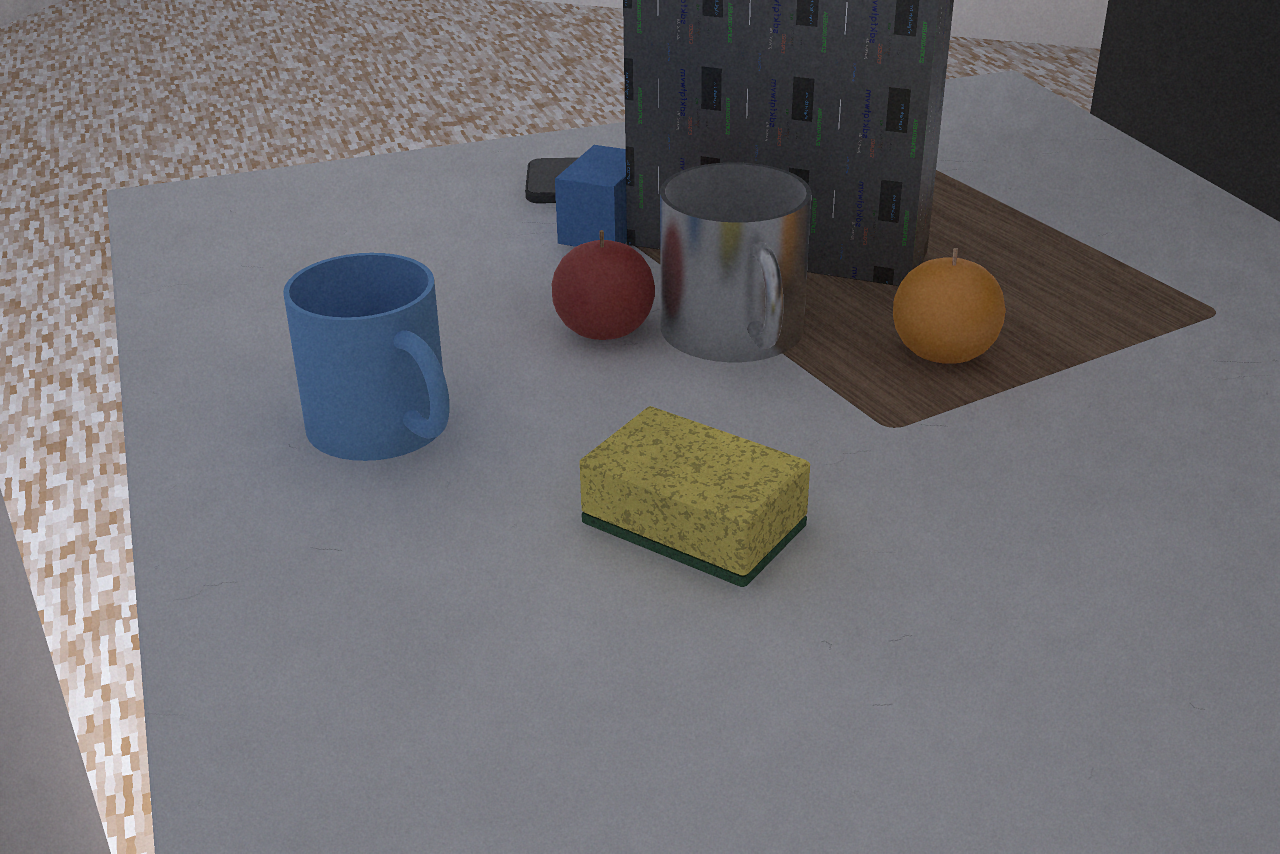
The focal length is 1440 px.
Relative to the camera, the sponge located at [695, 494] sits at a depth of 68 cm.
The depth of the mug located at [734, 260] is 82 cm.
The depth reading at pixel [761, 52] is 89 cm.
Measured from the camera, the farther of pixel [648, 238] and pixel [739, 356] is pixel [648, 238].
